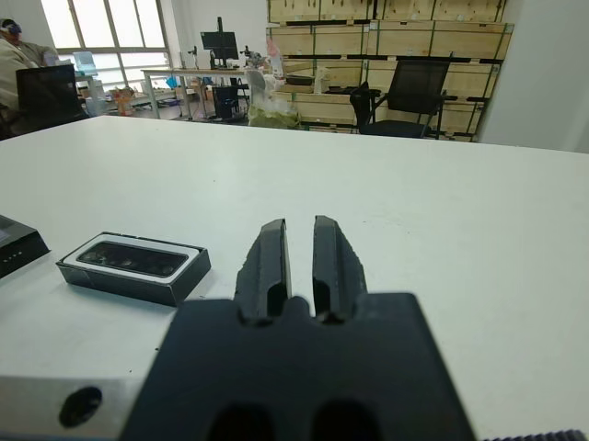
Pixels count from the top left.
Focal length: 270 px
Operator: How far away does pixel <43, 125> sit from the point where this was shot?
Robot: approximately 172.2 centimetres
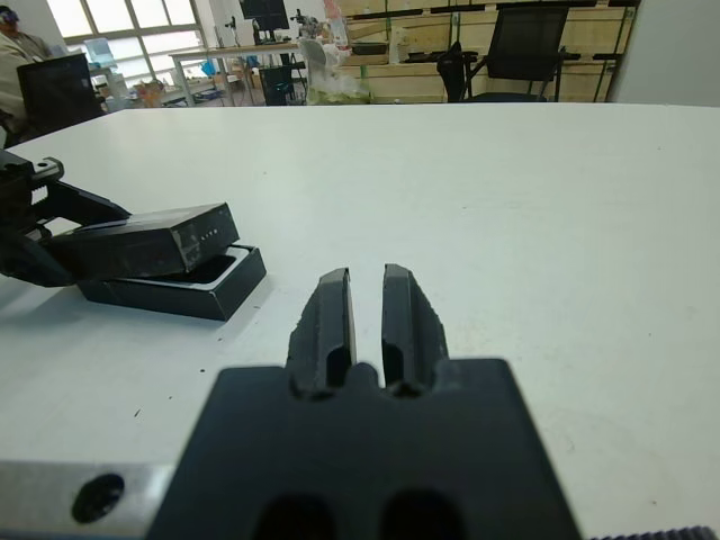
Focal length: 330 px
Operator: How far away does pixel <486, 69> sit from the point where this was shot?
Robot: approximately 206.9 centimetres
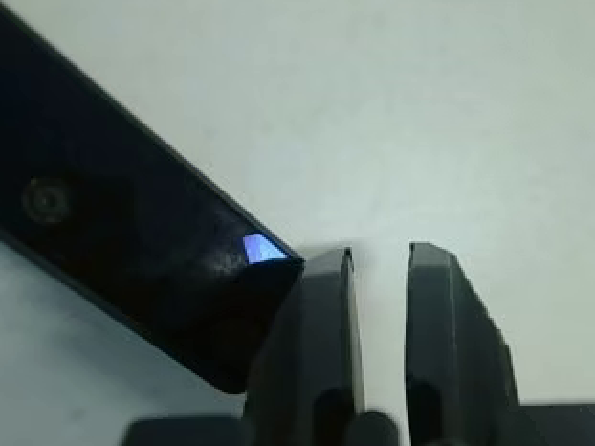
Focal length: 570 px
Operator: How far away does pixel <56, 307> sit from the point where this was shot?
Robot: approximately 11.0 centimetres
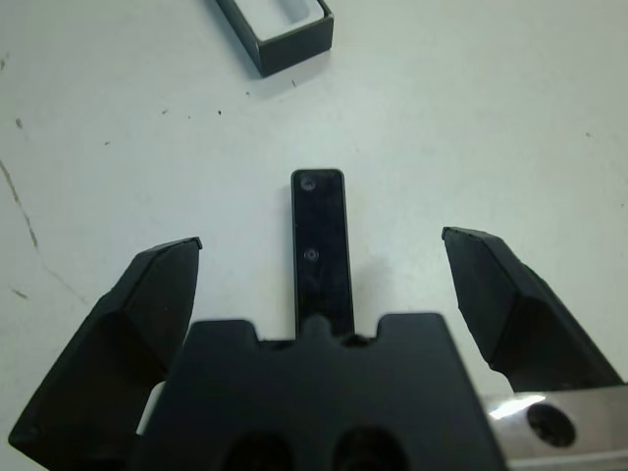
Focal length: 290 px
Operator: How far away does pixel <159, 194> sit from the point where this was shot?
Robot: approximately 15.7 centimetres
